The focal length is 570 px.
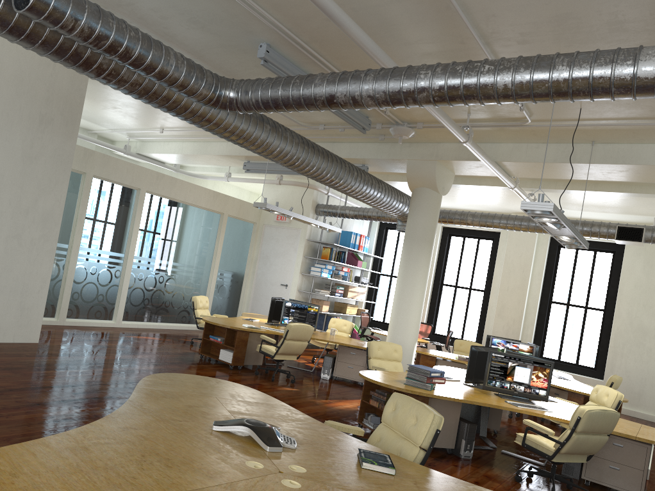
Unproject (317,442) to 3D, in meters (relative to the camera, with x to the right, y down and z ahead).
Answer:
(-0.07, 1.27, 3.72)

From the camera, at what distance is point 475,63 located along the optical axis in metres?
4.75

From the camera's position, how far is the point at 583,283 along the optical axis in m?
22.4

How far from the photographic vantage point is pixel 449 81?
189 inches

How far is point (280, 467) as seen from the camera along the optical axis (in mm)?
3061

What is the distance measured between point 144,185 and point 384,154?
506 centimetres

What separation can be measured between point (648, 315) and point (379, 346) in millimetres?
8609

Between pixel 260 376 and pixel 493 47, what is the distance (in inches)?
237

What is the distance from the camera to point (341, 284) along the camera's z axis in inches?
642

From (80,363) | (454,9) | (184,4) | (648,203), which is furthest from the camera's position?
(648,203)

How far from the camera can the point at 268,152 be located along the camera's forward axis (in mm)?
7719

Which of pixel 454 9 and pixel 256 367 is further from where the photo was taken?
pixel 256 367

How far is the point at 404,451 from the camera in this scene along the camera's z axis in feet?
13.8

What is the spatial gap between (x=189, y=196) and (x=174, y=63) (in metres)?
8.12

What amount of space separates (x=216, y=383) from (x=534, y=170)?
23.3ft

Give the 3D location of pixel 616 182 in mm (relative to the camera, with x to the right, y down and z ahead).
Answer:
(5029, -1119, 11346)

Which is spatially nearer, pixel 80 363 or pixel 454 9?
pixel 454 9

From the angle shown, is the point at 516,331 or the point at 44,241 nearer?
the point at 44,241

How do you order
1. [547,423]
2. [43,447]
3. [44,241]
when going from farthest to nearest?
[547,423] → [44,241] → [43,447]

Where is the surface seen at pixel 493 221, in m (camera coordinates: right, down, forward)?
(3.28, -0.50, 12.44)

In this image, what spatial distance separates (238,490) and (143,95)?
14.4ft

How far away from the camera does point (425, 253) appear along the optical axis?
34.3ft

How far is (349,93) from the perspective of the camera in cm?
522
